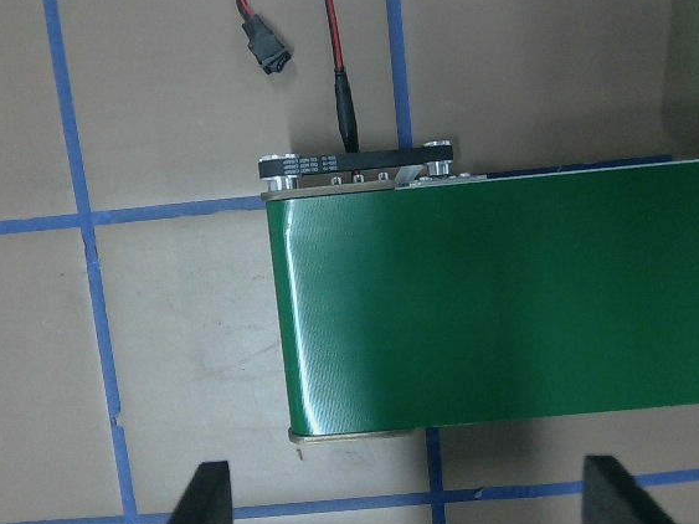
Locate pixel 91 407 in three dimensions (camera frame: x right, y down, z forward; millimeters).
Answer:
(-198, 112, 444)

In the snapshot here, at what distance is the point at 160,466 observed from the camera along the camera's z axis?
44.8 cm

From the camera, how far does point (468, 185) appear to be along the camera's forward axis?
1.121ft

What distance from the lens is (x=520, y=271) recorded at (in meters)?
0.347

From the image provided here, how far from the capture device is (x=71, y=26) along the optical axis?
1.330ft

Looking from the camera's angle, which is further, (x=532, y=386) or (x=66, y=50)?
(x=66, y=50)

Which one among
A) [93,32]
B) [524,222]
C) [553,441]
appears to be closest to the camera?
[524,222]

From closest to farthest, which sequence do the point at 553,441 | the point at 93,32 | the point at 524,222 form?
the point at 524,222 → the point at 93,32 → the point at 553,441

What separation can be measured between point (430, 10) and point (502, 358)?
0.240 m

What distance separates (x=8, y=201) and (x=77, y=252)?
62 millimetres

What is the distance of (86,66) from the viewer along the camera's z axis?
40.9 cm

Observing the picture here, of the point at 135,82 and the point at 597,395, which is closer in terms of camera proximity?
the point at 597,395

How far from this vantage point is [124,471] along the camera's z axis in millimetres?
450

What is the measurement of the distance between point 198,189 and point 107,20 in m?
0.131

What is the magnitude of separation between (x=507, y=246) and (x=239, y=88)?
0.708 ft

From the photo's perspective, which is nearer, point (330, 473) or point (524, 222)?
point (524, 222)

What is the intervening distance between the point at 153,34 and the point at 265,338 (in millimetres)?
230

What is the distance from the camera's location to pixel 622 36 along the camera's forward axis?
0.395 m

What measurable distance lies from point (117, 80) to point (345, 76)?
16.2cm

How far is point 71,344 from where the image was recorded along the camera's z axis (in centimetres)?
43.8

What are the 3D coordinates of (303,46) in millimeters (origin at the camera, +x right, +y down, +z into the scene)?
(-32, -150, 403)

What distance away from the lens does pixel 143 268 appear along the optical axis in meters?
0.428

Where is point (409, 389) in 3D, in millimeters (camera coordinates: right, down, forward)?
(37, 79, 358)
